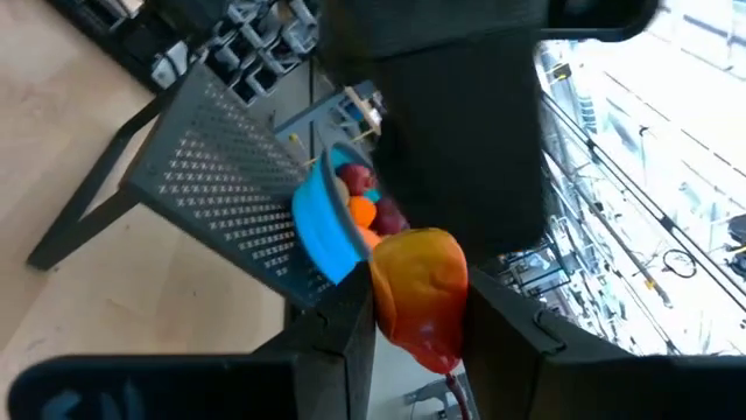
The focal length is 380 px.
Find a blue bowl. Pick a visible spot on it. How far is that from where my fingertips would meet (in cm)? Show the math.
Where the fingertips would meet: at (410, 275), depth ≈ 10.9 cm
Blue bowl: at (330, 237), depth ≈ 37.8 cm
Ahead = object depth - fingertip depth = 37.8 - 10.9 = 26.9 cm
Right of the fingertips ≈ -5.5 cm
Down from the fingertips ≈ 0.8 cm
Distance = √(ahead² + right² + down²) = √(26.9² + (-5.5)² + 0.8²) = 27.5 cm
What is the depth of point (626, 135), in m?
4.049
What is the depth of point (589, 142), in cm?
451.4
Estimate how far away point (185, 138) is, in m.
0.325
